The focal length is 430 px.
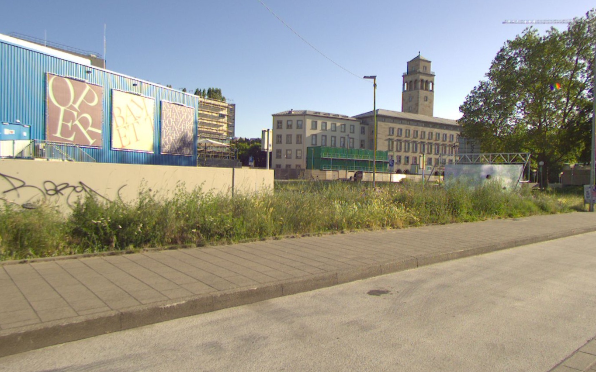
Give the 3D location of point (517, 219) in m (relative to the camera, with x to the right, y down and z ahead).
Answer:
(7.07, 1.04, 14.30)

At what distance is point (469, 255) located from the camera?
27.6 feet

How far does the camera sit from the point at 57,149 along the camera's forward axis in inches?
1105

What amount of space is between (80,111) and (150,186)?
79.0ft

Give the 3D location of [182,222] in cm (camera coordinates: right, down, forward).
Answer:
(-193, 58, 716)

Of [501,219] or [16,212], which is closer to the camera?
[16,212]

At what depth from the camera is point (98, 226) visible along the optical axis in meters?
6.79

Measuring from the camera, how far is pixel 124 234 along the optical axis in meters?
7.00

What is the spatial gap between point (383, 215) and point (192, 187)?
4.81 meters

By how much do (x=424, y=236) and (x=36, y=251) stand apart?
7385 mm

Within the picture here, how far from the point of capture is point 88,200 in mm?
6814

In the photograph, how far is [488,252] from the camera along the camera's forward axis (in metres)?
8.82

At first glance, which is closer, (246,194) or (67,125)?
(246,194)

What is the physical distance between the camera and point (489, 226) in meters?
11.9

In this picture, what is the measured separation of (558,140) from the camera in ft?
196

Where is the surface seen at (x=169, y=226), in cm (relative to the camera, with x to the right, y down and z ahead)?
(-218, 67, 728)

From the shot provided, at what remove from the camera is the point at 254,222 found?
28.3ft

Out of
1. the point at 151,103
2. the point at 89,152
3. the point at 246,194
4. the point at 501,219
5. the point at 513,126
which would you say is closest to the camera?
the point at 246,194

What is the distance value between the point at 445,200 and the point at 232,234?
26.5 ft

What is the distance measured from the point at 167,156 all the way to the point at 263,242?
32.0 m

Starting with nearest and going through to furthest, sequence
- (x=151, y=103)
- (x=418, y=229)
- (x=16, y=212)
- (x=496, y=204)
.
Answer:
(x=16, y=212) → (x=418, y=229) → (x=496, y=204) → (x=151, y=103)

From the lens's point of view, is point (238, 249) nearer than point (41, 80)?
Yes

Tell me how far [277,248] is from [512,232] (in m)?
6.70
